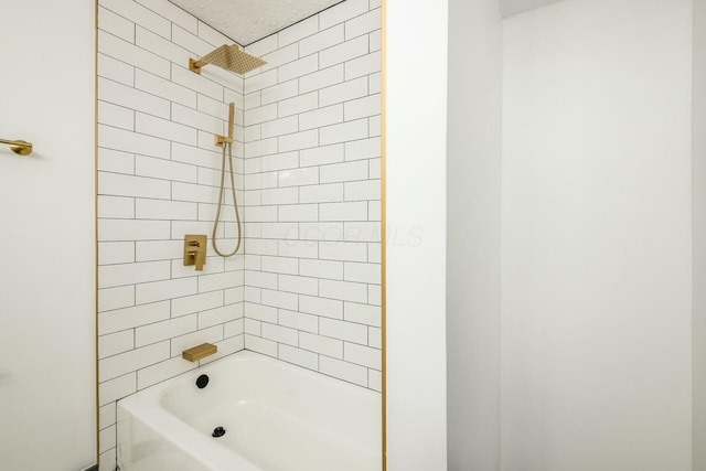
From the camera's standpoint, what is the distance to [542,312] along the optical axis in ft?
4.35

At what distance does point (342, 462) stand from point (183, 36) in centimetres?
235

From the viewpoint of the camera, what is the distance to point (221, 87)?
6.24 ft

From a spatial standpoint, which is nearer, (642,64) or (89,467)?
(642,64)

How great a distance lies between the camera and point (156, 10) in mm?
1590

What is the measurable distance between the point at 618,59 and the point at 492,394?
1.37 metres

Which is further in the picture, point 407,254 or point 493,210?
point 493,210

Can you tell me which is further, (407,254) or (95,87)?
(95,87)

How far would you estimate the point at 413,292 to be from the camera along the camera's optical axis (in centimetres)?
82

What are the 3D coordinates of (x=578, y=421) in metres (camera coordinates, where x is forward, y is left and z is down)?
(1.25, -0.90, 0.74)

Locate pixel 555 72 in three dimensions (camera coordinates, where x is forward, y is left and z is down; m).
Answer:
(1.28, -0.82, -0.66)

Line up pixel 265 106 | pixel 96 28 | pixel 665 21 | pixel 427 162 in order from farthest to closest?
pixel 265 106 → pixel 96 28 → pixel 665 21 → pixel 427 162

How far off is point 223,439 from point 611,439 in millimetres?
1779

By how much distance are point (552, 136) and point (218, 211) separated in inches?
66.3

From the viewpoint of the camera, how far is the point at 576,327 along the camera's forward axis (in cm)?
126

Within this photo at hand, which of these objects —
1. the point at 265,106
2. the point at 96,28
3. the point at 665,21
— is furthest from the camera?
the point at 265,106

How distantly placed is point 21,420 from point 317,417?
1217mm

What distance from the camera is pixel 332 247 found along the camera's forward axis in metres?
1.70

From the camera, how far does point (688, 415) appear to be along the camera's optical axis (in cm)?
108

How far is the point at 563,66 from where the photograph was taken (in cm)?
127

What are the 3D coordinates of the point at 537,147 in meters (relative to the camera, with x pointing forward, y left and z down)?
(1.32, -0.77, -0.37)

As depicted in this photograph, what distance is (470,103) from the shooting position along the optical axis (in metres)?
0.95

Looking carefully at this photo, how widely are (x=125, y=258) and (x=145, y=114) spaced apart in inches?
28.0
